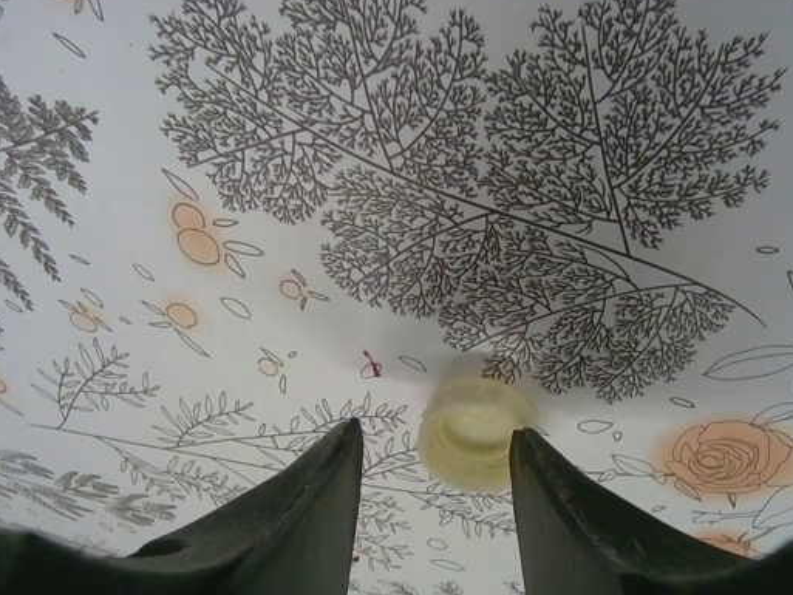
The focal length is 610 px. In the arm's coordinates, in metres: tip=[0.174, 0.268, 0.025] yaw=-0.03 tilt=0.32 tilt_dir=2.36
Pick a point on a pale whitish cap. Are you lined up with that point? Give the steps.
Pale whitish cap: at (472, 419)
Going straight down, the gripper lands at: (446, 407)
Offset right in the image ≈ 0.007 m
Offset up in the image ≈ -0.003 m
Image right, in the arm's axes = (cos(yaw), sin(yaw)) = (cos(-0.03), sin(-0.03)) = (1.000, -0.030)
Image up, in the arm's axes = (-sin(yaw), cos(yaw)) = (0.030, 1.000)
Move = offset right × image right + offset up × image up = 0.007 × (1.000, -0.030) + (-0.003) × (0.030, 1.000) = (0.007, -0.003) m
Target = tip + move = (0.174, 0.268) + (0.007, -0.003) = (0.181, 0.265) m
Distance to move = √(0.007² + (-0.003)²) = 0.008 m
Lined up (within 0.02 m)? 0.008 < 0.02, so yes
